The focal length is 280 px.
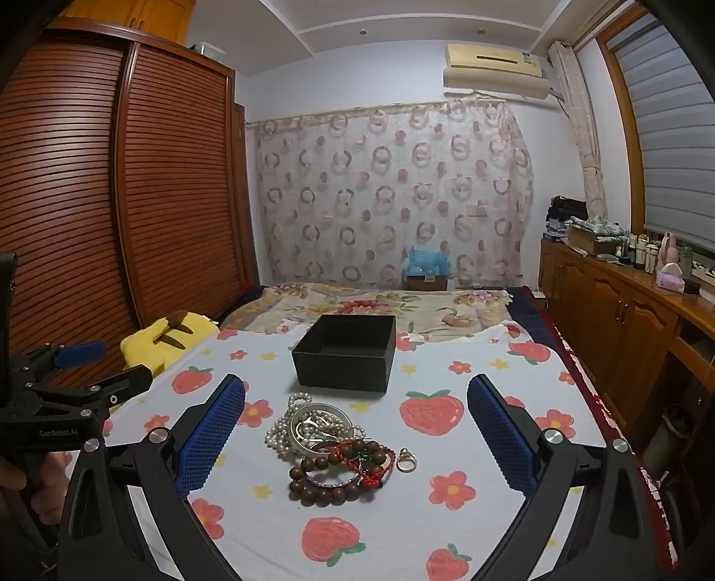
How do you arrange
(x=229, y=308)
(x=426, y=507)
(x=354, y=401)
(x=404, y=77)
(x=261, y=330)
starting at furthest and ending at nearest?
(x=404, y=77)
(x=229, y=308)
(x=261, y=330)
(x=354, y=401)
(x=426, y=507)

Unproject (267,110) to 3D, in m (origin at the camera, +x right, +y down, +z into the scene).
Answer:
(-0.820, -1.753, 1.988)

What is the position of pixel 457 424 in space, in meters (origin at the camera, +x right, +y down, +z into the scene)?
(0.117, 0.142, 0.279)

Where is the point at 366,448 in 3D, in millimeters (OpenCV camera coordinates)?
(10, 142, 240)

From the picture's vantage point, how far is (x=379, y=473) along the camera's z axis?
21.7 centimetres

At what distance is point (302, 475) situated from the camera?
8.54 inches

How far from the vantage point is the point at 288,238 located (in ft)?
7.694

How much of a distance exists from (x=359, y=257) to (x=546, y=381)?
2028 millimetres

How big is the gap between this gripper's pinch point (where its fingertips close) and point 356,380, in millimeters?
234

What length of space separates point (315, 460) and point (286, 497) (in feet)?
0.164

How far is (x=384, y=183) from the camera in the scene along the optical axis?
6.655 feet

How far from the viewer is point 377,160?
1971 millimetres

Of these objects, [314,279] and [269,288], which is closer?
[269,288]

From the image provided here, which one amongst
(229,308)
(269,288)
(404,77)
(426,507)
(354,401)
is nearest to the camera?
(426,507)

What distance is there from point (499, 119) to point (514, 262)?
1.179 metres

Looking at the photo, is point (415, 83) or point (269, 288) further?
point (415, 83)

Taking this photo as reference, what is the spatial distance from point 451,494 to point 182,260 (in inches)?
47.59

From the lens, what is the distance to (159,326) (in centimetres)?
66.9

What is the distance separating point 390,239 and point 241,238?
1.195 metres

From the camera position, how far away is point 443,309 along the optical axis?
1.276 metres

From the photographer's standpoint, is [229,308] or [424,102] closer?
[229,308]

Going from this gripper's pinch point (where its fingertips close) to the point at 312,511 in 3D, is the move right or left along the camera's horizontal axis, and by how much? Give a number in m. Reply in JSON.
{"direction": "left", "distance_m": 0.040}

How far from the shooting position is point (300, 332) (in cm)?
105.6

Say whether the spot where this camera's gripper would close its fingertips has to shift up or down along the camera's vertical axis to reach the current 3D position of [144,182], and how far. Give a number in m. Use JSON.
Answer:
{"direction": "up", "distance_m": 0.485}

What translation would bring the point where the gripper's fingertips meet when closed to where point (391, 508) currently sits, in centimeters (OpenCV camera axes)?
(3.0, 14.7, 6.3)

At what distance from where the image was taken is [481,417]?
3.55 inches

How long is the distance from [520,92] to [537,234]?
1230 millimetres
